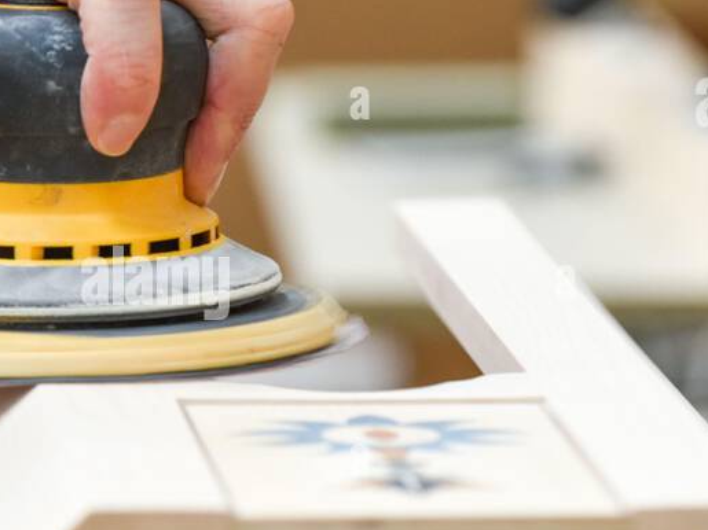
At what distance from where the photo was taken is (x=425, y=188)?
7.50 feet

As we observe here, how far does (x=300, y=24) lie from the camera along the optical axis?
292 cm

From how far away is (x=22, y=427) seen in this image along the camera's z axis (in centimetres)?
64

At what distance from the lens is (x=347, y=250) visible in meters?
1.99

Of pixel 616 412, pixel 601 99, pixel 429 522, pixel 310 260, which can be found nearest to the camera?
pixel 429 522

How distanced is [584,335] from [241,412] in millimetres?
158

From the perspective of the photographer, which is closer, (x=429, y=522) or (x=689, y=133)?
(x=429, y=522)

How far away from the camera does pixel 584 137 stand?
2.56 metres

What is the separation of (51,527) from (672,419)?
20 cm

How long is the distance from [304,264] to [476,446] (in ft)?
4.34

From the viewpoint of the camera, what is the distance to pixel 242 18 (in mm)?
711

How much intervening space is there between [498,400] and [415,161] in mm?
1804

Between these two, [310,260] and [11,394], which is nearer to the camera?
[11,394]

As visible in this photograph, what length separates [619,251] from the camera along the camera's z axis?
6.85ft

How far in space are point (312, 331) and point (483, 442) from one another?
115 mm

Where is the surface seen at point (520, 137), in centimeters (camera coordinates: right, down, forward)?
(20, -15, 257)

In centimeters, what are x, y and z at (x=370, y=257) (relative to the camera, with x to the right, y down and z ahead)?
(1, -1, 197)

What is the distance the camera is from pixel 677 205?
84.4 inches

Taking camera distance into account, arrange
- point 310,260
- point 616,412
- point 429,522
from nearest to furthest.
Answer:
point 429,522
point 616,412
point 310,260

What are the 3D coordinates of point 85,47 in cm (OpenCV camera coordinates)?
(-8, -7, 66)

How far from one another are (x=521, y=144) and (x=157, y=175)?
1832 mm

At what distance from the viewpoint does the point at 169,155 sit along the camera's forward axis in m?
0.71

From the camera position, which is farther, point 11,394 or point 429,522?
point 11,394
